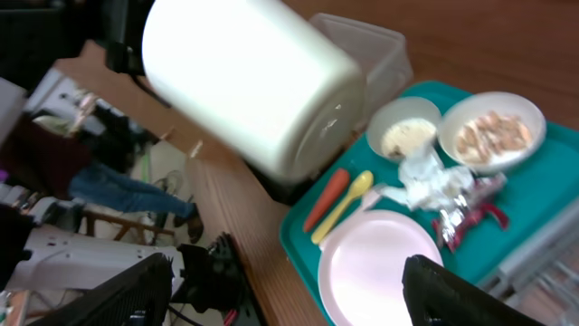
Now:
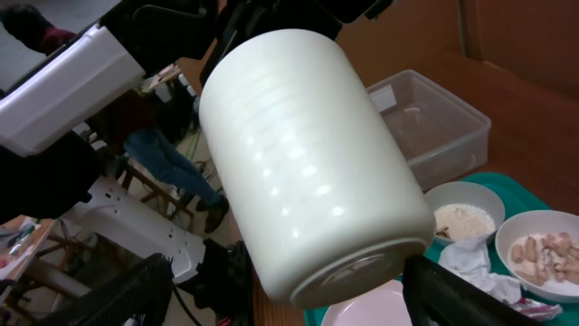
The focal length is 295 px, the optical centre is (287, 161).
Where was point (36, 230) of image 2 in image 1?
[10, 314]
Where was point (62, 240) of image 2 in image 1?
[47, 312]
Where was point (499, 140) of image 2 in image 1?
[418, 51]
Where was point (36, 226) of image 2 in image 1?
[8, 310]
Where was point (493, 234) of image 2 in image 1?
[436, 136]
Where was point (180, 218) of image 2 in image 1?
[162, 241]
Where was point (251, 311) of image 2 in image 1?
[254, 293]
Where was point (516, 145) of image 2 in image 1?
[432, 50]
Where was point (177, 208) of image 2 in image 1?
[156, 233]
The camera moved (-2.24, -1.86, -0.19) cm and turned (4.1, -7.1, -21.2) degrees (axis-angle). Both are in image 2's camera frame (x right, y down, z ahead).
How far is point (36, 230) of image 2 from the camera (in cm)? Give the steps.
Same point in image 1: (10, 314)
Lens distortion: small
Corrected for the turn = (10, 314) rotated by (-4.1, 7.1, 21.2) degrees = (30, 226)
Disparity in x = 30 - 36 = -6 px, too small to triangulate
Estimated depth ≈ 119.7 cm
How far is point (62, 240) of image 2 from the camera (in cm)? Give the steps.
Same point in image 1: (47, 312)
Lens distortion: small
Corrected for the turn = (47, 312) rotated by (-4.1, 7.1, 21.2) degrees = (59, 238)
Disparity in x = 59 - 62 = -3 px, too small to triangulate
Estimated depth ≈ 204.7 cm
